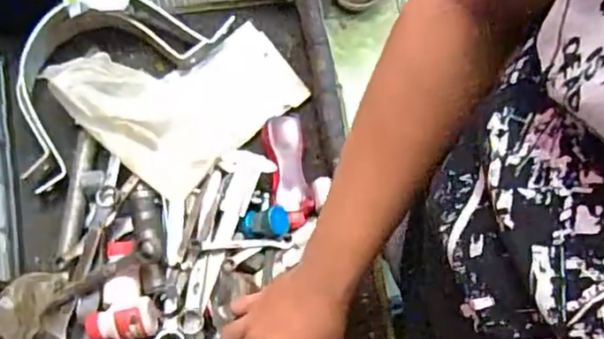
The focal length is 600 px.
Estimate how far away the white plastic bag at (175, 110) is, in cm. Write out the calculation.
Opposite edges: (100, 144), (252, 24)
Actual size ~ 22.1 cm
Size in the image = sqrt((252 - 100)**2 + (144 - 24)**2) = 194 px
Depth = focal length * actual size / size in the image = 600 * 22.1 / 194 = 68.4 cm
